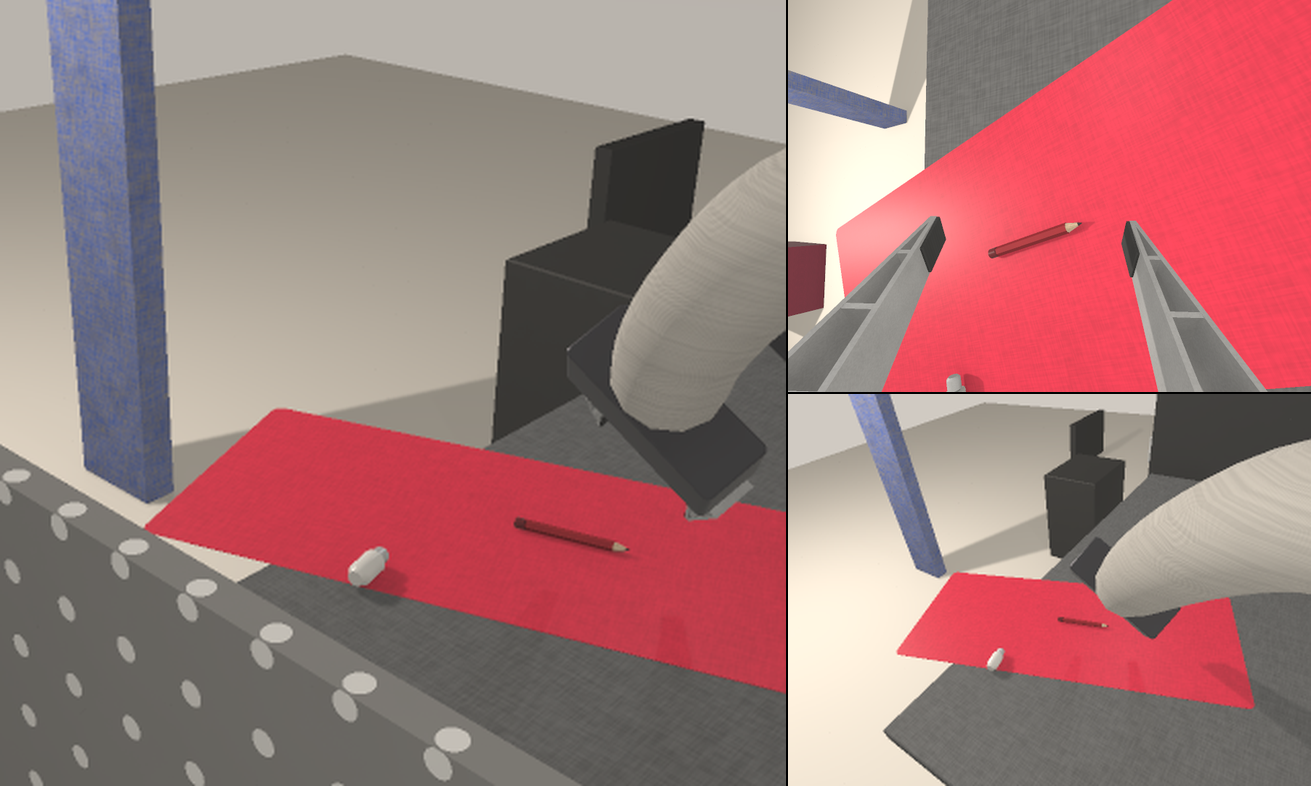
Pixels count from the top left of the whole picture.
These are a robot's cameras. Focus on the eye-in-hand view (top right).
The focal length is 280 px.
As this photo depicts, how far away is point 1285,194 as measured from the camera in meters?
0.171

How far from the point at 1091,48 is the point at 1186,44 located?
0.075 m

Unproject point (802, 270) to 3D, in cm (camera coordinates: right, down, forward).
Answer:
(-162.7, 49.0, 184.5)

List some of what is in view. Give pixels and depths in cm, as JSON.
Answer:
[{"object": "pencil", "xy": [1032, 240], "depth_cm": 24.7}]

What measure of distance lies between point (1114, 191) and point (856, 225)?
381 millimetres

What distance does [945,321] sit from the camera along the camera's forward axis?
30.7cm

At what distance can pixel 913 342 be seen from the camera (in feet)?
1.087

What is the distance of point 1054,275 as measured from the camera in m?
0.245

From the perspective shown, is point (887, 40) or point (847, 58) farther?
point (847, 58)

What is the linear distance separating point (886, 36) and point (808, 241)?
1598 mm

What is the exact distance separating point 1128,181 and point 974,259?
0.176 meters

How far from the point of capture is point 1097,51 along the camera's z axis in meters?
0.238

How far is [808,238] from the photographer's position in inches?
83.12

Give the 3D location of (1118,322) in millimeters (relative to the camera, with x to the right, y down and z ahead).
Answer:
(53, 98, 216)

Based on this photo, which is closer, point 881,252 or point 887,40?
point 881,252

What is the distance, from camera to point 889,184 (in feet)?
5.386

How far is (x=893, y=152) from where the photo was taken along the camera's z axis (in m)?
1.641
